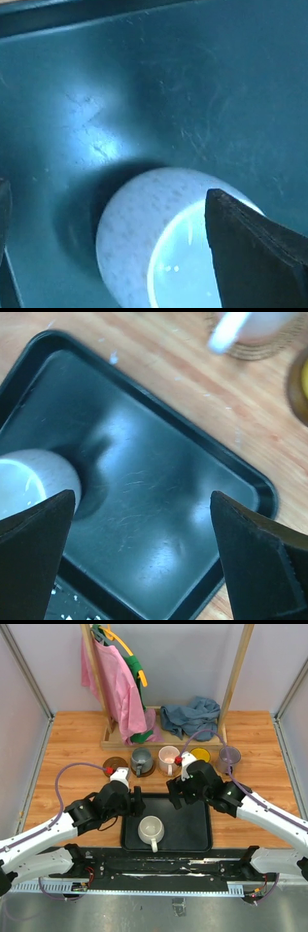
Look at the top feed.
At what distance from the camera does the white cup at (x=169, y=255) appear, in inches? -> About 9.0 inches.
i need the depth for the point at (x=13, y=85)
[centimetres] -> 24.4 centimetres.
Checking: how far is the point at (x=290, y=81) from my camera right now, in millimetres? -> 330 millimetres or so.
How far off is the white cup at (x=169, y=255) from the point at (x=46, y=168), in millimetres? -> roughly 95 millimetres
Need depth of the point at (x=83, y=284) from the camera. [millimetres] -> About 272 millimetres.
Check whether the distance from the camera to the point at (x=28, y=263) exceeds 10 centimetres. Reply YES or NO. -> YES.
